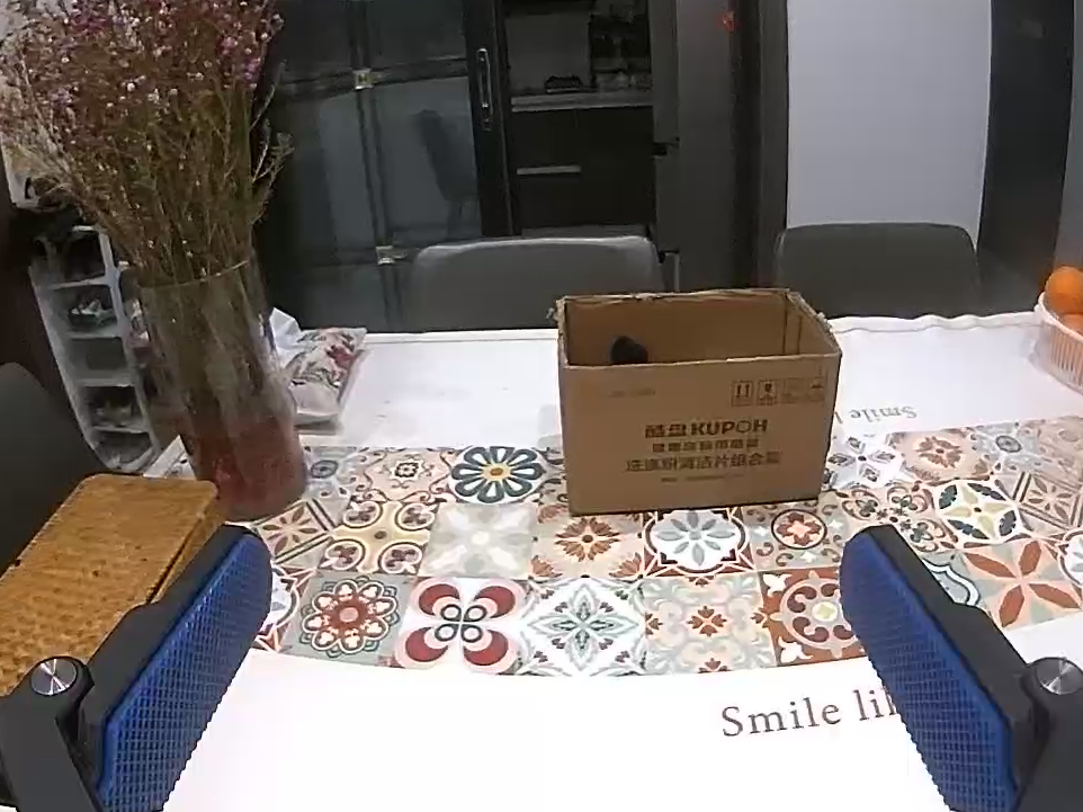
Relative to the cardboard box seen at (728, 410), which way is the wicker box seen at (122, 536) in the photo: right or left?
A. left
B. right
A
Please say whether the cardboard box seen at (728, 410) is too wide for gripper fingers that open to 30 cm.
A. No
B. Yes
A
Toward the wicker box seen at (122, 536), does the cardboard box seen at (728, 410) need to move up or down in the image?
A. up
B. down
B
